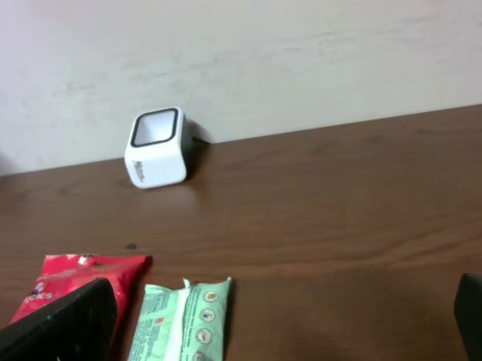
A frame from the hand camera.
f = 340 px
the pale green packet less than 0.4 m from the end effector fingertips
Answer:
Yes
